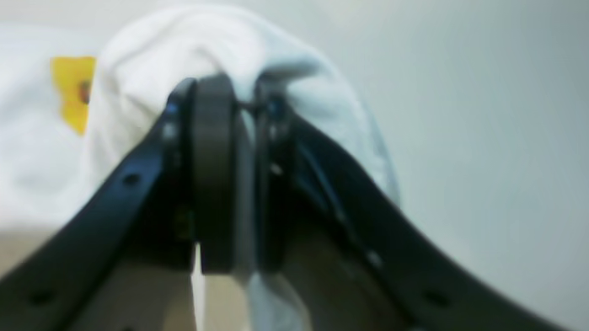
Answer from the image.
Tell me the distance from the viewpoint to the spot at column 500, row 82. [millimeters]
Approximately 273mm

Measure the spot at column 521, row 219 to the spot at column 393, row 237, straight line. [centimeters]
Approximately 19.7cm

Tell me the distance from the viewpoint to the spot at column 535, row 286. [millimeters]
Approximately 228mm

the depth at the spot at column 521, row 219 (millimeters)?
Approximately 242mm

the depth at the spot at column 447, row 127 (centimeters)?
Approximately 26.6cm

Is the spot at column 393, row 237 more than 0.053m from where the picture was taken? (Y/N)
Y

